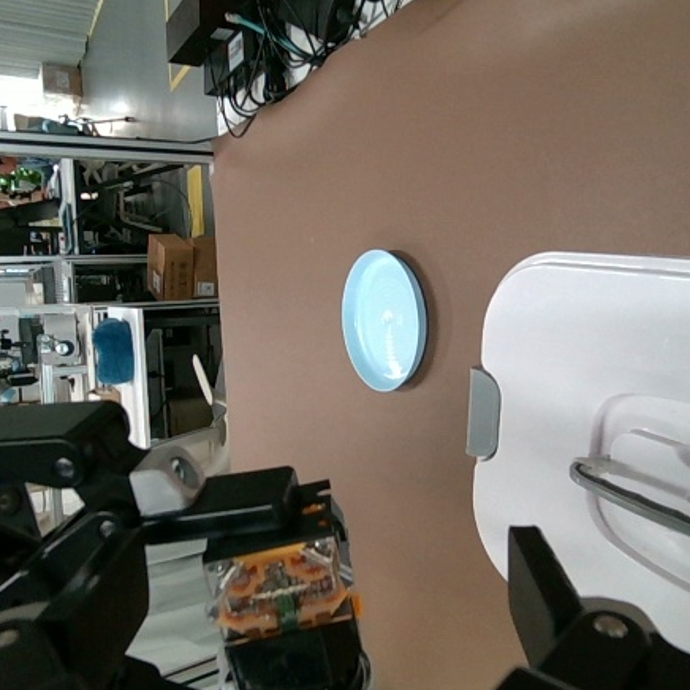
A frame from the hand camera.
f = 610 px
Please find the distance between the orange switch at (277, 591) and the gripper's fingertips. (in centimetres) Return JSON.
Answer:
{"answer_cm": 1.8}
